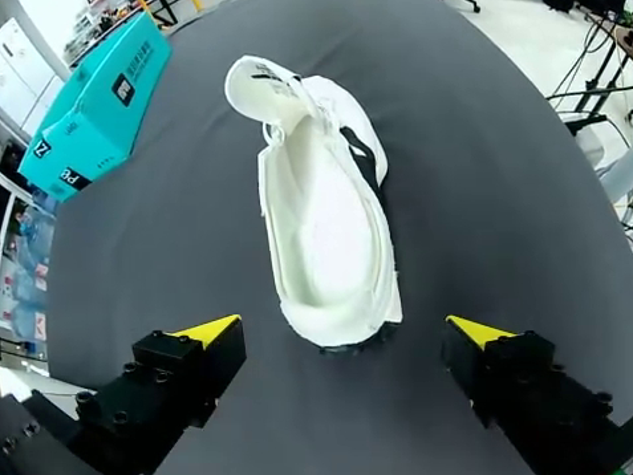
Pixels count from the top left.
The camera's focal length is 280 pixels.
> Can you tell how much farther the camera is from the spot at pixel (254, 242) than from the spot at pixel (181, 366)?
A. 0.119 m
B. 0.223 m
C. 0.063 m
B
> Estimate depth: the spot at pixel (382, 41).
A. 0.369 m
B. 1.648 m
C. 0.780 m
A
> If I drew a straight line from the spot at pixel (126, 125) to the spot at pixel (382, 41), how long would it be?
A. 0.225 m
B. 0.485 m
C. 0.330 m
B
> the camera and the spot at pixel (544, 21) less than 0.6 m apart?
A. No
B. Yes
A
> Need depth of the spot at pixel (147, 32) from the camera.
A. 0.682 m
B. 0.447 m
B
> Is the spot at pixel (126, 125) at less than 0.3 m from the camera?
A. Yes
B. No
B
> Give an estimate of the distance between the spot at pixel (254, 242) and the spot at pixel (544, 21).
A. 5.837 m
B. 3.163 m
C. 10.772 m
B
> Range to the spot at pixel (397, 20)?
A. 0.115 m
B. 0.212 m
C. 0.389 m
C
